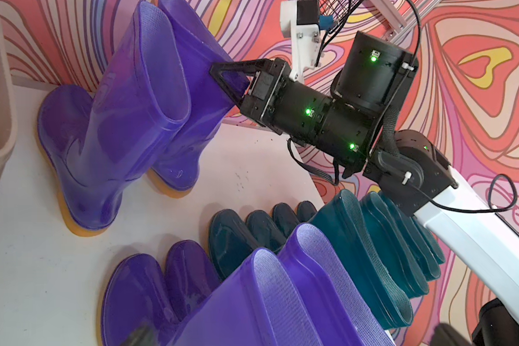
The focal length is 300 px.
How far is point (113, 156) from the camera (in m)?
0.321
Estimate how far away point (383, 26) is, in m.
0.825
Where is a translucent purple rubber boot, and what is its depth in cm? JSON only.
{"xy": [103, 136], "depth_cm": 32.0}
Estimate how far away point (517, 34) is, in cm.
67.3
